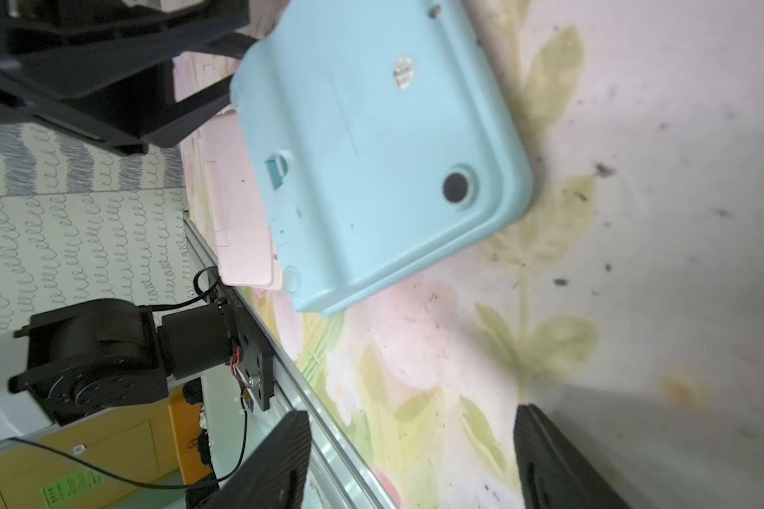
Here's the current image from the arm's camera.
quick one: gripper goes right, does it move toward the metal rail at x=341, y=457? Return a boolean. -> False
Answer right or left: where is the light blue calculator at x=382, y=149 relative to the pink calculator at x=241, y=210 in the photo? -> right
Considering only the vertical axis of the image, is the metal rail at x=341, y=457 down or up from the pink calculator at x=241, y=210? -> down
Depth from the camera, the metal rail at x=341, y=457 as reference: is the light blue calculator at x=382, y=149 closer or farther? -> closer
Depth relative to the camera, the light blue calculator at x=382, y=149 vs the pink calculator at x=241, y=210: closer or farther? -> closer
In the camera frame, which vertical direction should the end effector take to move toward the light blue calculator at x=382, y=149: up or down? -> up
